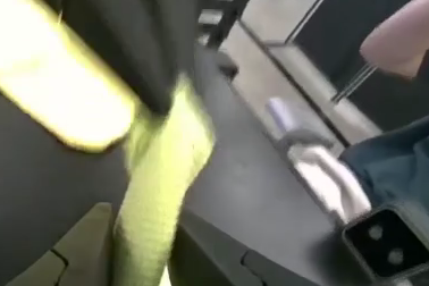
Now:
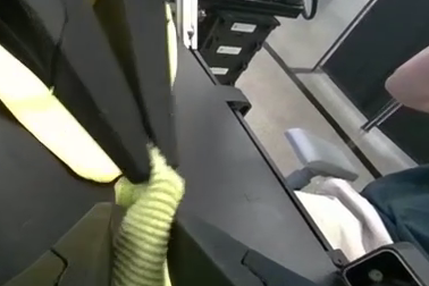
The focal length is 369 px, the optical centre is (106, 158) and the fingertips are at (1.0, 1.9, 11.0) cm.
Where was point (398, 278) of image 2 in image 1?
[399, 232]
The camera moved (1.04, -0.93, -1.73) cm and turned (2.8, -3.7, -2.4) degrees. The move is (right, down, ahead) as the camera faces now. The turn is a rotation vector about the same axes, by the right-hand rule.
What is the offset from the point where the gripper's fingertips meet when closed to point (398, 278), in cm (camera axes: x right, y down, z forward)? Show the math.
Same point in image 1: (399, 232)
Lens distortion: small
Corrected for the turn = (399, 232) rotated by (-2.8, 3.7, 2.4) degrees = (440, 269)
Disparity in x = 440 - 398 = 42 px
Pixels from centre = 440 - 106 = 334 px
Depth = (focal length * move right - pixels from centre * move ahead) / disparity = (369 * 1.04 - 334 * (-1.73)) / 42 = (383.76 - (-577.82)) / 42 = 961.58 / 42 = 22.9 cm
Right of the camera ~ 18.4 cm
Down from the camera ~ 7.5 cm
From the fingertips = (right, down, depth) - fingertips = (18.4, 7.5, 22.9) - (1.0, 1.9, 11.0) = (17.4, 5.6, 11.9) cm
If I closed now, would that point be between the fingertips? no
